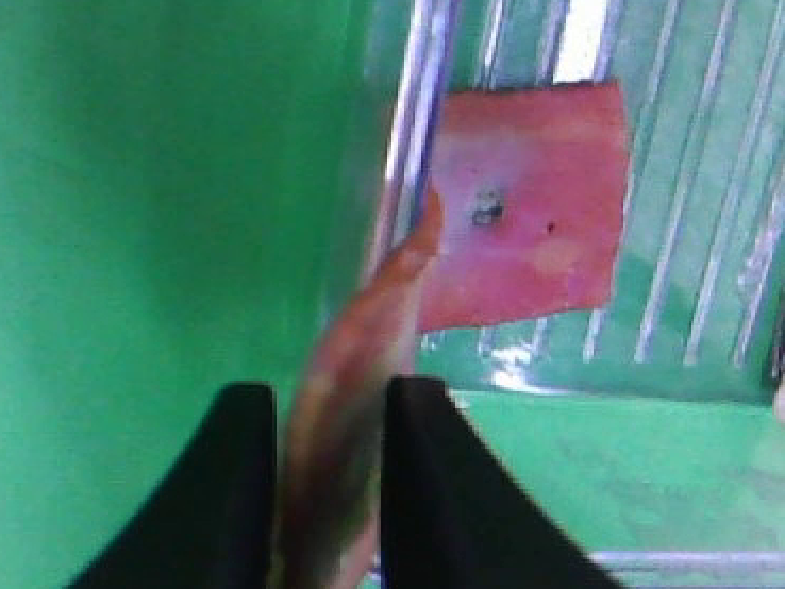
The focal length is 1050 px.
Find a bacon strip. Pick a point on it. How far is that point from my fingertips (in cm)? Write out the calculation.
Where the fingertips would meet: at (324, 456), depth ≈ 12.1 cm
Bacon strip: at (526, 205), depth ≈ 19.0 cm
Ahead = object depth − fingertip depth = 19.0 − 12.1 = 6.9 cm
Right of the fingertips ≈ 3.6 cm
Down from the fingertips ≈ -2.7 cm
Distance = √(ahead² + right² + down²) = √(6.9² + 3.6² + (-2.7)²) = 8.2 cm
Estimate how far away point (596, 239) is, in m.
0.194
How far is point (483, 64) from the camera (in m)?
0.184
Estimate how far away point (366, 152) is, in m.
0.181
